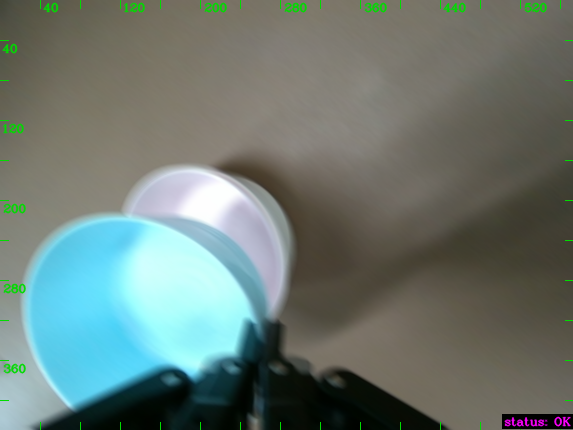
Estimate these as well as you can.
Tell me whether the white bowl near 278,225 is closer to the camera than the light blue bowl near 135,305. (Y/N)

N

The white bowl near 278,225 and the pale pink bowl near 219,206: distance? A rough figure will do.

49 millimetres

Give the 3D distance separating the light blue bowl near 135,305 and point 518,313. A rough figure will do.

229 millimetres

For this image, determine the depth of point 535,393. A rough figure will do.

216 millimetres

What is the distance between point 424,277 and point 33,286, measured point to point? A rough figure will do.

216 millimetres

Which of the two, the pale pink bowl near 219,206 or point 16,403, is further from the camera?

Point 16,403

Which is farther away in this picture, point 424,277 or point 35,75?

Point 35,75

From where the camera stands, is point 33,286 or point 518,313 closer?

Point 33,286

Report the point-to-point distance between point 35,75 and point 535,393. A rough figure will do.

456 millimetres

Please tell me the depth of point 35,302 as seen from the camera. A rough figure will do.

161 millimetres

